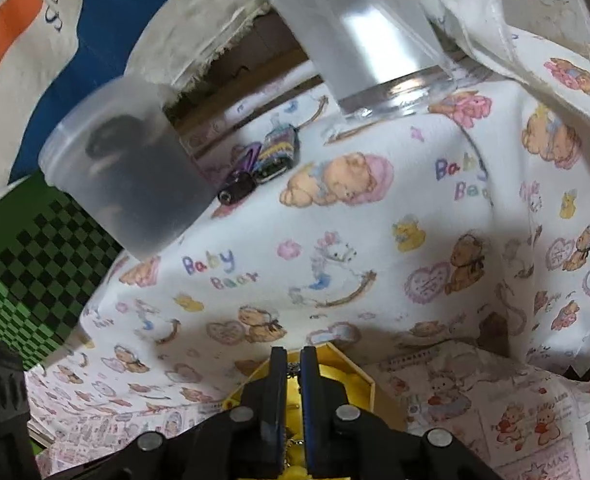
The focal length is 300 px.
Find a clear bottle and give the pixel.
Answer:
(366, 37)

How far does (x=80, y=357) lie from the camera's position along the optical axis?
0.22m

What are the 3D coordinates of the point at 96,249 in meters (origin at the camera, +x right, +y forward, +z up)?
(-0.196, 0.248, -0.004)

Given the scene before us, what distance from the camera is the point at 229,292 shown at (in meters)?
0.16

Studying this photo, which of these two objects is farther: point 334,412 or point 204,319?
point 204,319

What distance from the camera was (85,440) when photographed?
285mm

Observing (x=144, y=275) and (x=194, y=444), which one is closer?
(x=194, y=444)

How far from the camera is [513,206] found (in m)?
0.10

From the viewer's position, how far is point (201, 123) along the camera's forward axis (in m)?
0.23

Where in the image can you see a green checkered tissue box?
[32,271]

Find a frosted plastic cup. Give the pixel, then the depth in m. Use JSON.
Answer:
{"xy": [125, 164], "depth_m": 0.147}

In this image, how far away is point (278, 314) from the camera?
0.563ft

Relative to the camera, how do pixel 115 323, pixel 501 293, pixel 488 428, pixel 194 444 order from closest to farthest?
1. pixel 194 444
2. pixel 488 428
3. pixel 501 293
4. pixel 115 323

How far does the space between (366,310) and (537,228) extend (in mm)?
110

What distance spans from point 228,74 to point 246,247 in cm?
23.1

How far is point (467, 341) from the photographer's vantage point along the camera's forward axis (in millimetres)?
173

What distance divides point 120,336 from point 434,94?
0.26 metres

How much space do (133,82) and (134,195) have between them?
0.232 ft

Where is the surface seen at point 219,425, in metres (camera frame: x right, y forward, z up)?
(-0.021, 0.067, -0.049)

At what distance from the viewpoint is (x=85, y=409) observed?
0.977ft
